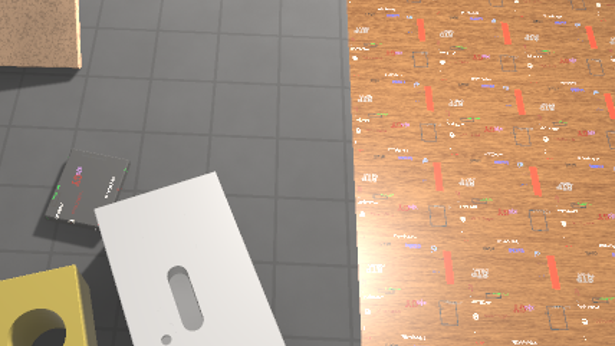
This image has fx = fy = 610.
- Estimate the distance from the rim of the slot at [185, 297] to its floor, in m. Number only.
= 0.013
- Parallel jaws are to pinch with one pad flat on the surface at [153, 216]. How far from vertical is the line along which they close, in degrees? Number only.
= 0
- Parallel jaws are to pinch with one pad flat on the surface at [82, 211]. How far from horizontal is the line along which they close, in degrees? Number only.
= 90
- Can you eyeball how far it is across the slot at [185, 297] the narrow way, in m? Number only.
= 0.012
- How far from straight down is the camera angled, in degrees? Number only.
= 31
